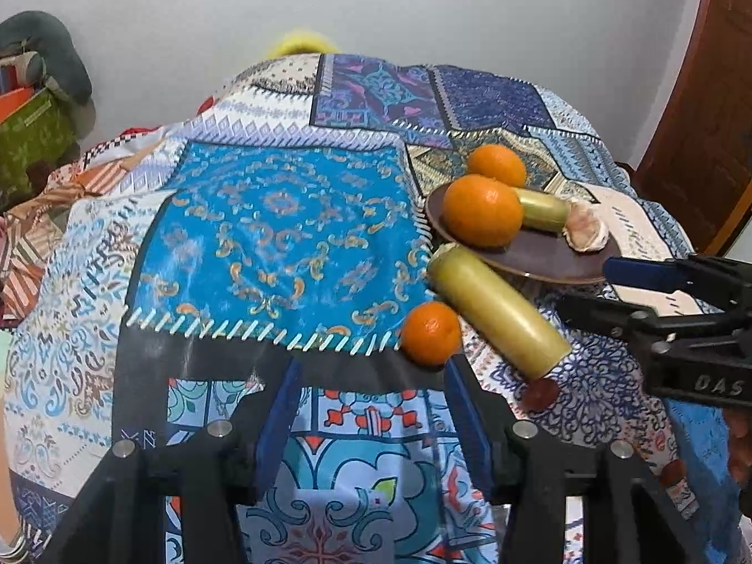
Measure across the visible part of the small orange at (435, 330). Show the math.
Real span ~ 3.8 cm
Opposite edges: (408, 356), (455, 312)
Apparent span = sqrt((455 - 408)**2 + (356 - 312)**2) = 64 px
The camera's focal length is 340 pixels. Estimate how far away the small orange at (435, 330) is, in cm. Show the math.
Depth = focal length * real span / apparent span = 340 * 3.8 / 64 = 20.2 cm
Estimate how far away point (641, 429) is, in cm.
17.2
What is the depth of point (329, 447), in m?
0.157
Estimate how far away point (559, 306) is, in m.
0.153
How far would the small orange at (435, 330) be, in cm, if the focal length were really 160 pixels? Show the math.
Depth = focal length * real span / apparent span = 160 * 3.8 / 64 = 9.5 cm
